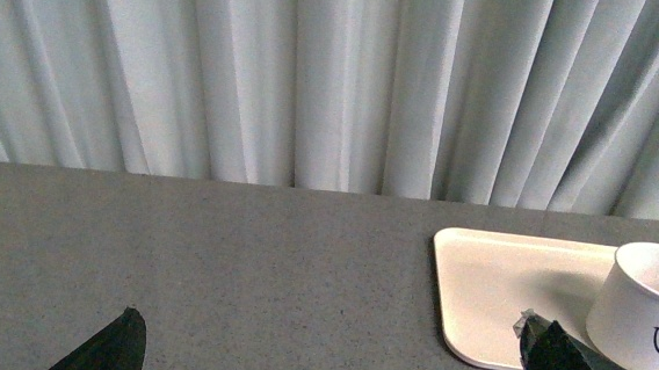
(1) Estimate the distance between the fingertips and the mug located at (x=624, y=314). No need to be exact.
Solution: 0.38m
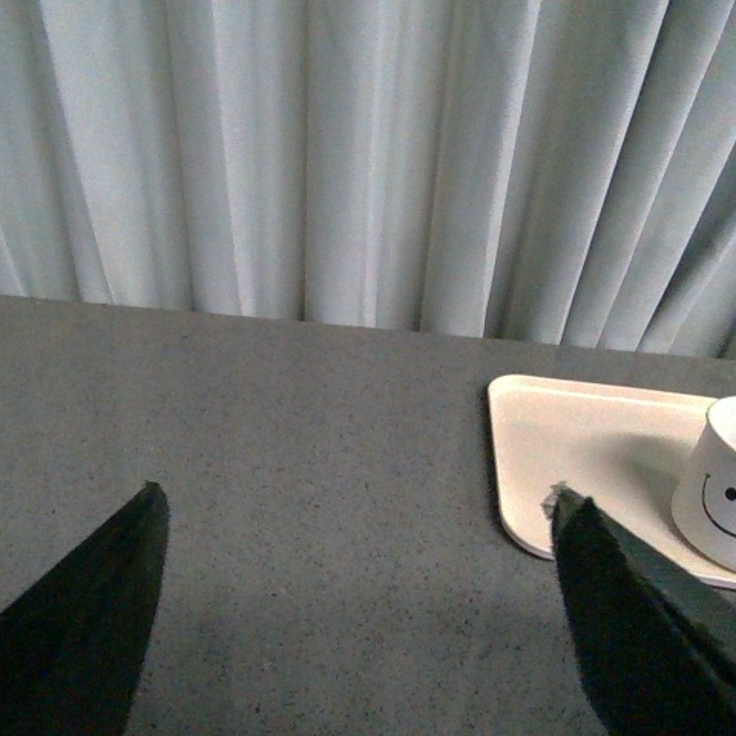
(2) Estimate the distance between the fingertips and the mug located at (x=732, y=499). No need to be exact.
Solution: 0.38m
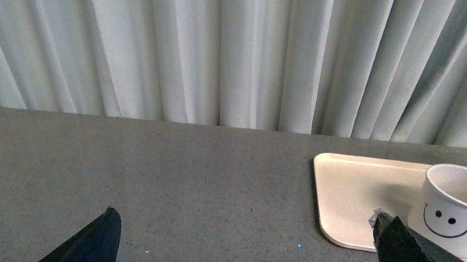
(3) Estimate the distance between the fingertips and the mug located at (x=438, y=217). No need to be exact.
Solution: 0.38m
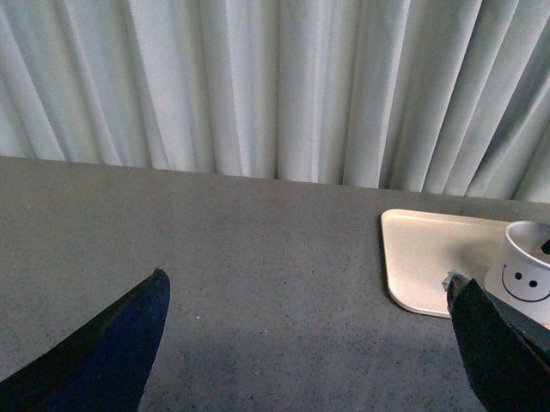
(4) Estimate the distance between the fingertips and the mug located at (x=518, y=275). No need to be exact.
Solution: 0.38m
